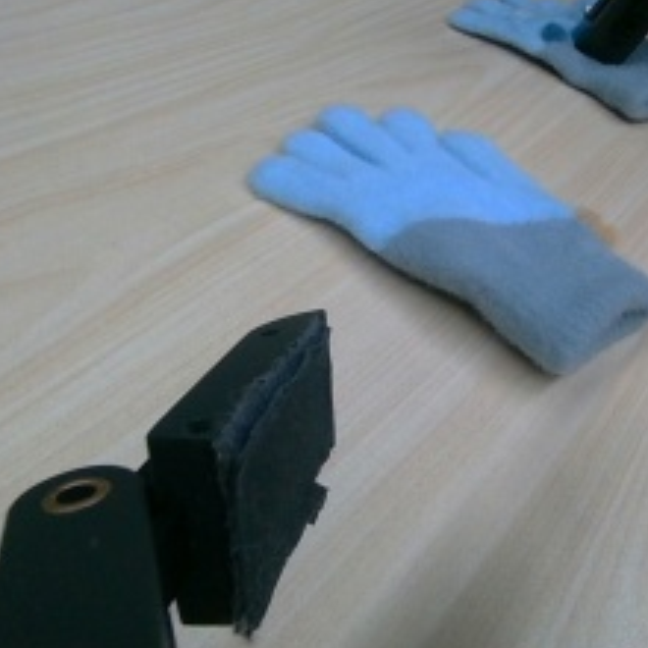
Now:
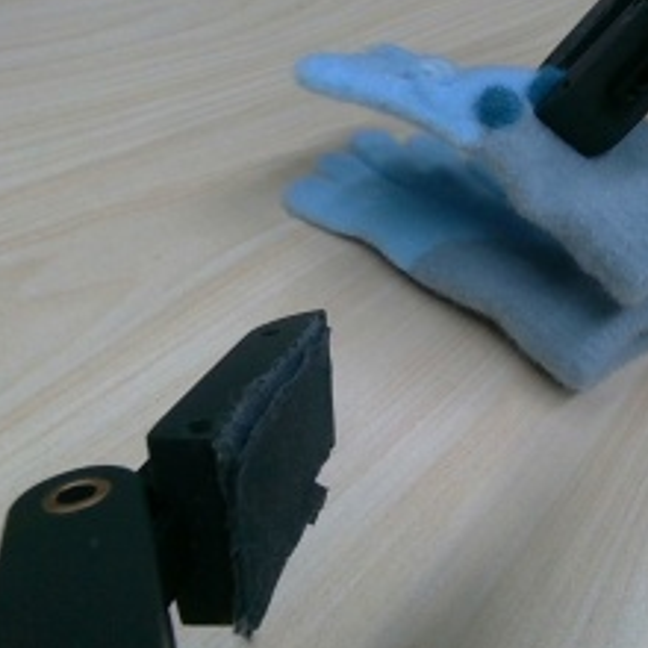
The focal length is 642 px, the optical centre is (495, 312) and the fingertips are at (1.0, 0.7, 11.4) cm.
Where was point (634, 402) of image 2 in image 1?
[619, 385]
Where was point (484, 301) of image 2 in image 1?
[459, 284]
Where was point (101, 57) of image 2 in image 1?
[55, 35]
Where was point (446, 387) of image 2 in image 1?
[420, 374]
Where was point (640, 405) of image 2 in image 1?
[625, 388]
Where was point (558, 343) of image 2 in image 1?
[537, 325]
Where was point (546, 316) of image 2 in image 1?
[525, 298]
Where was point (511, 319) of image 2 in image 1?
[487, 302]
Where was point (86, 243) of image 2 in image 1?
[36, 230]
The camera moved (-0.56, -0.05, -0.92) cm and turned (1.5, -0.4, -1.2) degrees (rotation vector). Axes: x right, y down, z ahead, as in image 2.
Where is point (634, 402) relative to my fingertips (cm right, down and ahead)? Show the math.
In image 1: (619, 385)
Lens distortion: small
Corrected for the turn = (619, 385) rotated by (-1.5, 0.4, 1.2) degrees = (622, 405)
Disparity in x = 622 - 634 = -12 px
Pixels from centre = 622 - 495 = 127 px
Depth = (focal length · move right - pixels from centre · move ahead) / disparity = (642 · (-0.56) - 127 · (-0.92)) / (-12) = (-359.52 - (-116.84)) / (-12) = -242.68 / (-12) = 20.2 cm
Right of the camera = (x - centre x) · depth / focal length = (634 - 495) · 20.2 / 642 = 4.4 cm
Down from the camera = (y - centre y) · depth / focal length = (402 - 312) · 20.2 / 642 = 2.8 cm
From the fingertips = (right, down, depth) - fingertips = (4.4, 2.8, 20.2) - (1.0, 0.7, 11.4) = (3.4, 2.1, 8.8) cm
Between the fingers? no
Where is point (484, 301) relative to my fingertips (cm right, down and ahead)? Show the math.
In image 1: (459, 284)
Lens distortion: small
Corrected for the turn = (459, 284) rotated by (-1.5, 0.4, 1.2) degrees = (464, 300)
Disparity in x = 464 - 484 = -20 px
Pixels from centre = 464 - 495 = -31 px
Depth = (focal length · move right - pixels from centre · move ahead) / disparity = (642 · (-0.56) - (-31) · (-0.92)) / (-20) = (-359.52 - 28.52) / (-20) = -388.04 / (-20) = 19.4 cm
Right of the camera = (x - centre x) · depth / focal length = (484 - 495) · 19.4 / 642 = -0.3 cm
Down from the camera = (y - centre y) · depth / focal length = (301 - 312) · 19.4 / 642 = -0.3 cm
From the fingertips = (right, down, depth) - fingertips = (-0.3, -0.3, 19.4) - (1.0, 0.7, 11.4) = (-1.3, -1.0, 8.0) cm
Between the fingers? no
